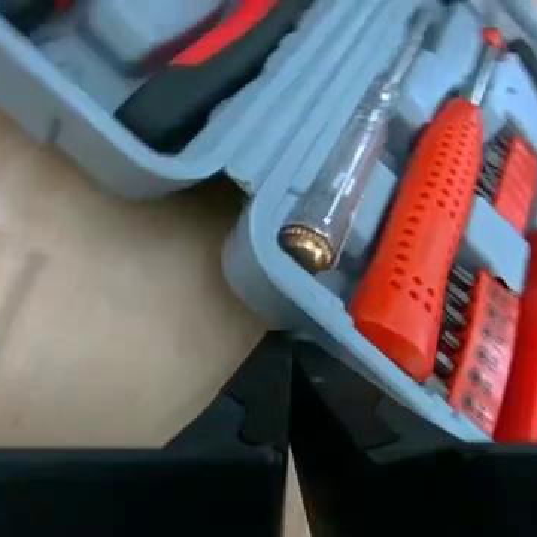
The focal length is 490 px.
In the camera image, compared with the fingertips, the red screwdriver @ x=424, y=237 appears higher.
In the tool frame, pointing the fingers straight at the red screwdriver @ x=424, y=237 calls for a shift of 0.035 m right and 0.022 m up.
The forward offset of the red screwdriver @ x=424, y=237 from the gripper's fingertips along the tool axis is 0.024 m.
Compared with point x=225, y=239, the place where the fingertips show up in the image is lower.
